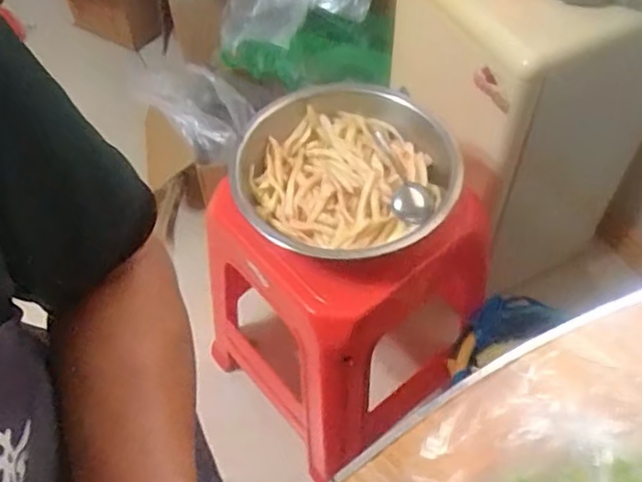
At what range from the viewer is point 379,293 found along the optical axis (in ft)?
2.50

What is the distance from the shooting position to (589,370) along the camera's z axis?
0.39 m

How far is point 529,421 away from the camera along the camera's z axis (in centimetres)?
34.0

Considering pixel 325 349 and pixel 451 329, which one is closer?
pixel 325 349

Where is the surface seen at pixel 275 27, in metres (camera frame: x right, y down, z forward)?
(-0.095, -0.448, 1.351)

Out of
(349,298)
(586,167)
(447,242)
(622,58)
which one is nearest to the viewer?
(349,298)

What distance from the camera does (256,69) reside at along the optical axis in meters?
1.42

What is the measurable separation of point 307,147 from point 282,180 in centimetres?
8.2

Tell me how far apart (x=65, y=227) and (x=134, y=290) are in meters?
0.06

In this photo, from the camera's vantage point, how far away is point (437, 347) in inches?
45.85

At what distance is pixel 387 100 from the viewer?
892mm

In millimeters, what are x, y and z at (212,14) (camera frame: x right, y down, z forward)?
(-222, -464, 1321)

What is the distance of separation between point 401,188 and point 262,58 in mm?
723

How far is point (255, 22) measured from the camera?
4.497ft

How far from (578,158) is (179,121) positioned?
826 millimetres

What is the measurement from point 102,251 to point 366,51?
0.95 metres

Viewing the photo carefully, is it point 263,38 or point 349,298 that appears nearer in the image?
point 349,298

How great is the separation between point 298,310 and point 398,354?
0.43 metres

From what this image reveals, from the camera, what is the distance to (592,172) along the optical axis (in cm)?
136.8

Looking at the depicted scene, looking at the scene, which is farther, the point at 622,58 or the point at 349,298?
the point at 622,58

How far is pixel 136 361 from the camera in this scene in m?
0.39

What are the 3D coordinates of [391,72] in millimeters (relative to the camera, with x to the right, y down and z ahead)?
(131, -314, 1204)

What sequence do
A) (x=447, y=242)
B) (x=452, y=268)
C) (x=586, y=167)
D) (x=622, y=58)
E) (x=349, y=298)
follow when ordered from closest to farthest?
(x=349, y=298), (x=447, y=242), (x=452, y=268), (x=622, y=58), (x=586, y=167)
